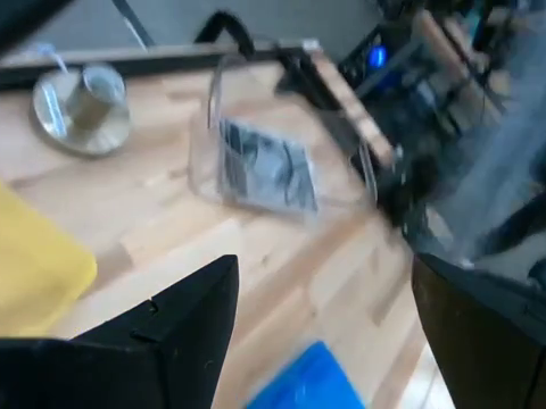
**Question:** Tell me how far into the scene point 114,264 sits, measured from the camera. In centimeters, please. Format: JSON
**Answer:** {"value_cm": 38.0}

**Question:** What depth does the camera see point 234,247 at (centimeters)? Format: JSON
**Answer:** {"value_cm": 47.4}

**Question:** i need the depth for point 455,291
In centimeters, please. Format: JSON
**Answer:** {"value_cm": 7.9}

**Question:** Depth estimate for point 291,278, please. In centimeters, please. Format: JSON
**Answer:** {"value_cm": 50.5}

